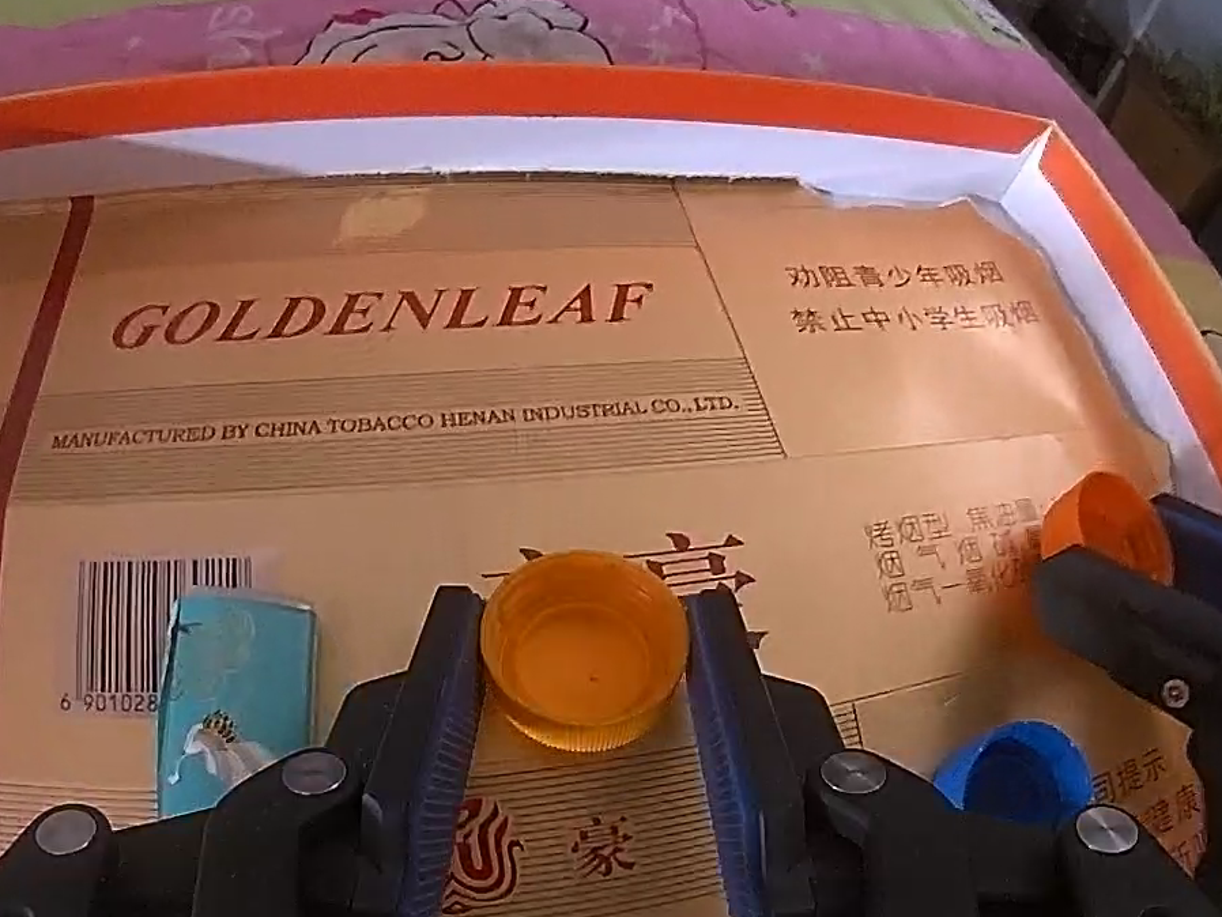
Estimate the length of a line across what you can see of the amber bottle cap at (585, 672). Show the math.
Physical size ≈ 3.1 cm
Endpoints: (585, 550), (585, 754)
Size in pixels = 754 - 550 = 204 px
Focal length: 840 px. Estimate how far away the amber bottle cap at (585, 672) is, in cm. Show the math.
Depth = focal length * physical size / size in pixels = 840 * 3.1 / 204 = 12.8 cm
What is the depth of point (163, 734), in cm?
10.0
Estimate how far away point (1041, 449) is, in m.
0.17
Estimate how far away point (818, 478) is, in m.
0.16
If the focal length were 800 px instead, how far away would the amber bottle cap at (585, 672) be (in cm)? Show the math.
Depth = focal length * physical size / size in pixels = 800 * 3.1 / 204 = 12.2 cm
